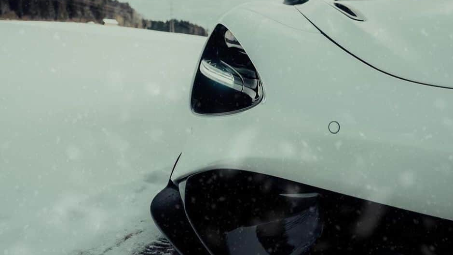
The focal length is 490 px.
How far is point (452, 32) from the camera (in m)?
1.394
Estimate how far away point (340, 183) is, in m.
1.201
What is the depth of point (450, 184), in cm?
109.6
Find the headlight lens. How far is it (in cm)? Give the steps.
Location: (225, 77)
Edges: (224, 113), (225, 26)
Size in the image = sqrt((225 - 224)**2 + (113 - 26)**2) = 87 px
Physical size ~ 27.0 cm
Distance = focal length * physical size / size in the image = 490 * 27.0 / 87 = 152.1 cm
